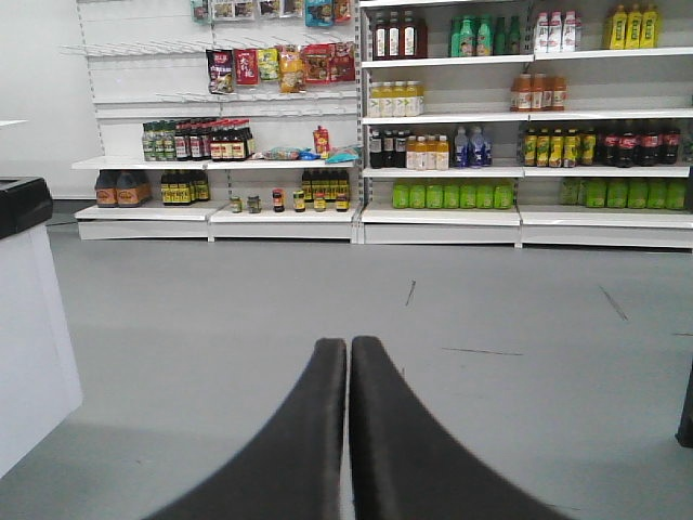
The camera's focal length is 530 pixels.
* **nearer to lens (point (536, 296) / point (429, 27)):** Point (536, 296).
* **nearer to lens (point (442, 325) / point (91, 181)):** Point (442, 325).
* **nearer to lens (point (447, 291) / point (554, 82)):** Point (447, 291).
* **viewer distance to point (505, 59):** 271 cm.
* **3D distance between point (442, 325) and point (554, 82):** 157 cm.
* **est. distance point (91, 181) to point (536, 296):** 301 cm.
